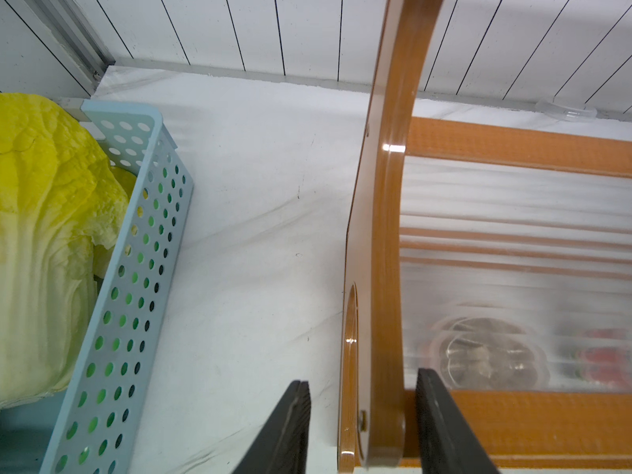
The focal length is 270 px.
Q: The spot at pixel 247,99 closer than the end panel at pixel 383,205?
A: No.
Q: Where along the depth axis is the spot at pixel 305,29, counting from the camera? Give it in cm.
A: 33.0 centimeters.
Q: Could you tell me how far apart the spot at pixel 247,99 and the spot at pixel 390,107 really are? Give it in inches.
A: 13.2 inches.
